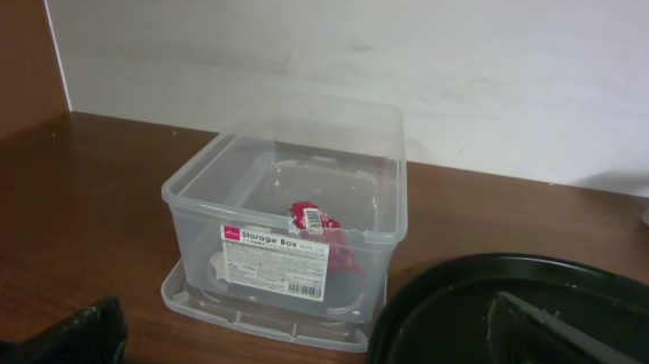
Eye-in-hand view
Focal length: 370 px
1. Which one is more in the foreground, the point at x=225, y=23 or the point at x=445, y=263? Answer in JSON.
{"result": "point at x=445, y=263"}
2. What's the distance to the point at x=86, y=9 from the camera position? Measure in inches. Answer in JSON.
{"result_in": 23.5}
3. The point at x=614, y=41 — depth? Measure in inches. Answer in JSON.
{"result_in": 20.2}
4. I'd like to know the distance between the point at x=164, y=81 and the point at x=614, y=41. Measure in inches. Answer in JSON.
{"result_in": 26.8}
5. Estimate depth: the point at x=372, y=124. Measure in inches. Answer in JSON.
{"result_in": 24.2}
